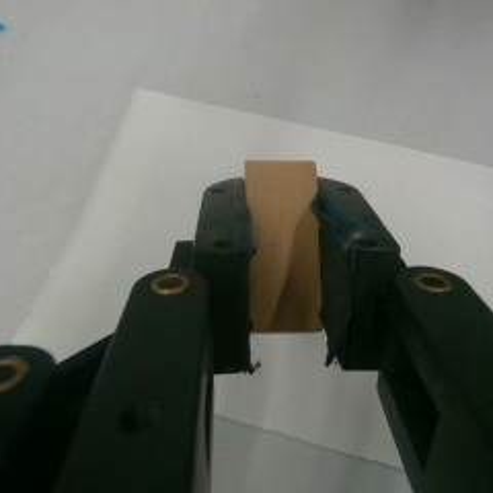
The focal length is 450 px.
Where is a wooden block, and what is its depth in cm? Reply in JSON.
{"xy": [284, 247], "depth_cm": 10.1}
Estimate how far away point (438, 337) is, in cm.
6.5
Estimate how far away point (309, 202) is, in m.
0.103
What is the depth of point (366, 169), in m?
0.151
